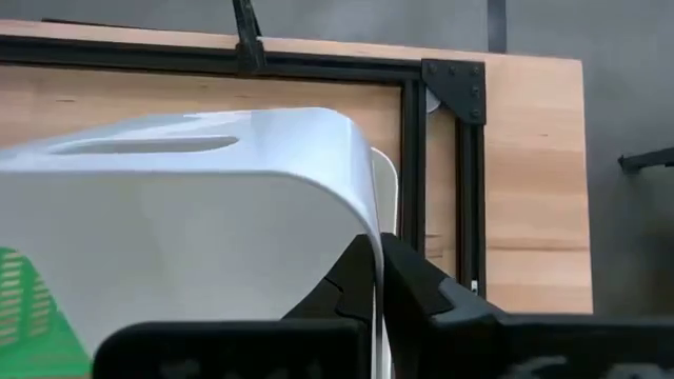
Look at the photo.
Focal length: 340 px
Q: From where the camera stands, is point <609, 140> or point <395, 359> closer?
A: point <395, 359>
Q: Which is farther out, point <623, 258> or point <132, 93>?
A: point <623, 258>
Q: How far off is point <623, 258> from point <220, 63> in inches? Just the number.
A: 48.6
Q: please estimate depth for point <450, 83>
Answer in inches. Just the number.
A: 12.2
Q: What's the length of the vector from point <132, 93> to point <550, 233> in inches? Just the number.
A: 16.7
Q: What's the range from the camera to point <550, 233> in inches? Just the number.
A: 12.9
